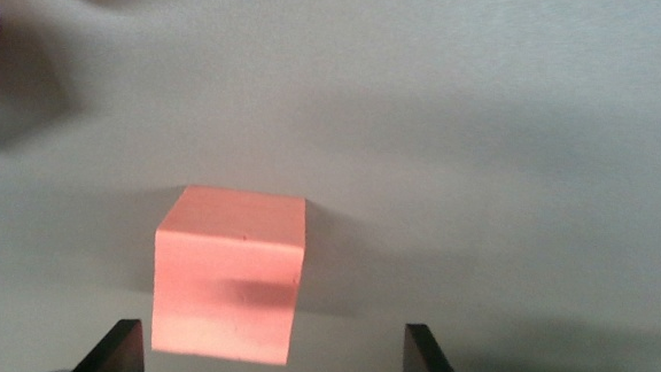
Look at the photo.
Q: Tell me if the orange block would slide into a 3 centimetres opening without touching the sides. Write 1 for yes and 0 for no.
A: 0
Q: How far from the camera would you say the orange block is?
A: Approximately 18.2 centimetres.
